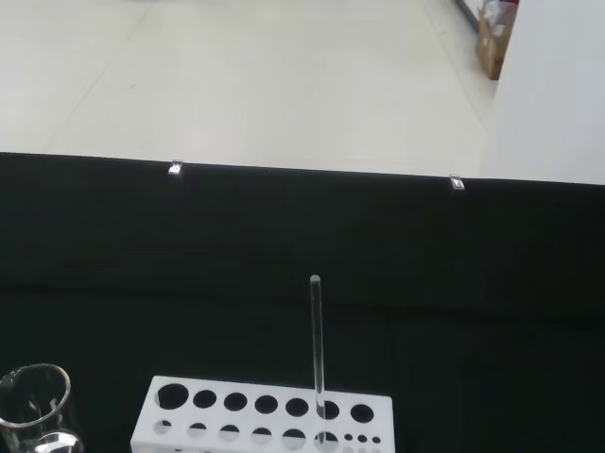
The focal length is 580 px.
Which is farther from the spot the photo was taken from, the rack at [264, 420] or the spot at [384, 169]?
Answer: spot at [384, 169]
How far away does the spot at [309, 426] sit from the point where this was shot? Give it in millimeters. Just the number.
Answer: 516
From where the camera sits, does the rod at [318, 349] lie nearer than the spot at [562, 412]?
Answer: Yes.
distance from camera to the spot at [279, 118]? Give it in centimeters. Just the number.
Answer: 261.9
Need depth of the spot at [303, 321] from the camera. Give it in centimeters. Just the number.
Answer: 73.4
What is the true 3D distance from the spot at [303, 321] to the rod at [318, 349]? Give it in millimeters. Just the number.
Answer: 251
